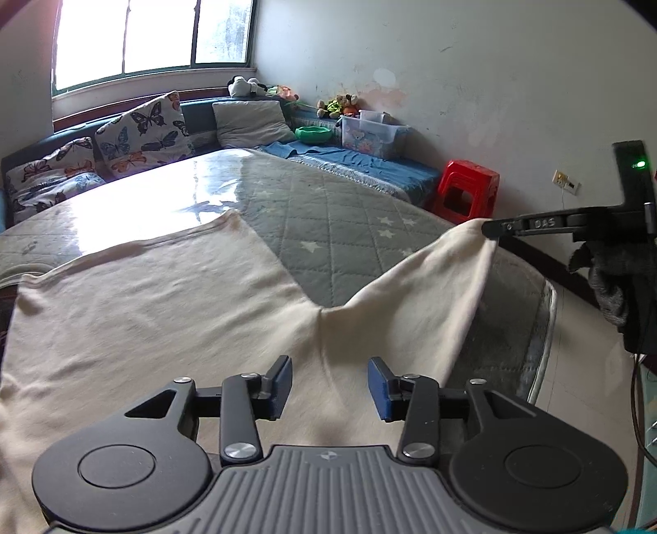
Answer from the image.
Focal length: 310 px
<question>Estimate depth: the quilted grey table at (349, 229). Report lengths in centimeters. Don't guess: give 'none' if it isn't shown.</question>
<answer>36.5 centimetres</answer>
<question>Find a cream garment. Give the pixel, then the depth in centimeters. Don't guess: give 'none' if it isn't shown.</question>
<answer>(164, 308), 22.1 centimetres</answer>
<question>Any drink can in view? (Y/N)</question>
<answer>N</answer>
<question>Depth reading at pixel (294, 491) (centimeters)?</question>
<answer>4.8 centimetres</answer>
